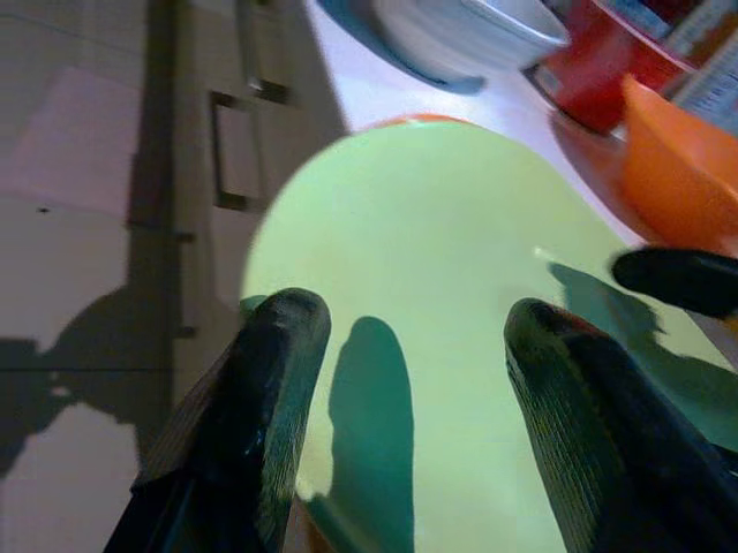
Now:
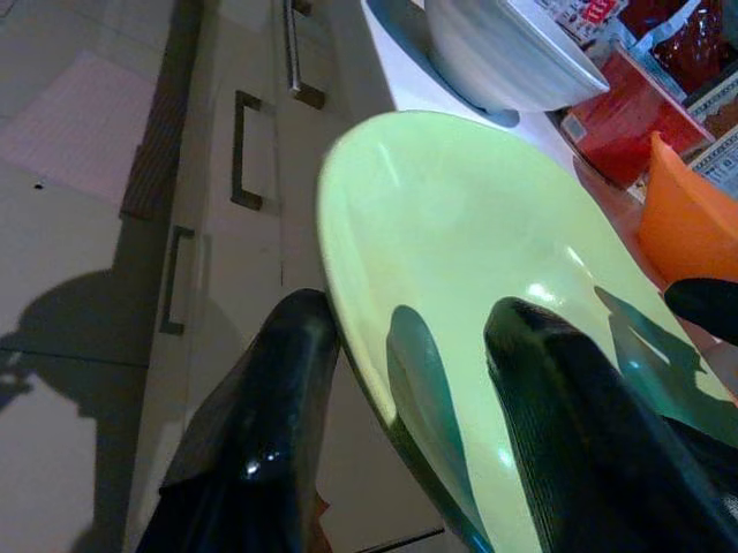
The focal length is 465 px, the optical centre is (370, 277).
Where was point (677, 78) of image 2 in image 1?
[655, 9]
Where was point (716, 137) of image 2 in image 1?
[698, 68]
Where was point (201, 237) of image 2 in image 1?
[201, 240]
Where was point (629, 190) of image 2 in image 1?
[613, 133]
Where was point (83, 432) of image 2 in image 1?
[122, 438]
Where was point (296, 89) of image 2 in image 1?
[258, 88]
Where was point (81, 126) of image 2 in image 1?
[75, 143]
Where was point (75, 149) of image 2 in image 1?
[73, 167]
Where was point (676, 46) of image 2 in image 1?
out of view
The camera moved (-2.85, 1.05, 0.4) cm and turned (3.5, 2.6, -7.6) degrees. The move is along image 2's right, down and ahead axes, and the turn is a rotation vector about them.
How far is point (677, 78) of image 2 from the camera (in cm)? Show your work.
Match in image 1: (655, 9)
Lens distortion: small
Corrected for the turn = (655, 9) rotated by (-3.5, -2.6, 7.6) degrees = (648, 88)
Parallax in x = 648 - 677 = -29 px
Pixels from centre = 648 - 370 = 278 px
Depth = (focal length · move right - pixels from centre · move ahead) / parallax = (465 · (-2.85) - 278 · 0.4) / (-29) = (-1325.25 - 111.2) / (-29) = -1436.45 / (-29) = 49.5 cm
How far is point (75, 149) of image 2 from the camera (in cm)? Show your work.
Match in image 1: (73, 167)
Lens distortion: small
Corrected for the turn = (73, 167) rotated by (-3.5, -2.6, 7.6) degrees = (63, 154)
Parallax in x = 63 - 75 = -12 px
Pixels from centre = 63 - 370 = -307 px
Depth = (focal length · move right - pixels from centre · move ahead) / parallax = (465 · (-2.85) - (-307) · 0.4) / (-12) = (-1325.25 - (-122.8)) / (-12) = -1202.45 / (-12) = 100.2 cm
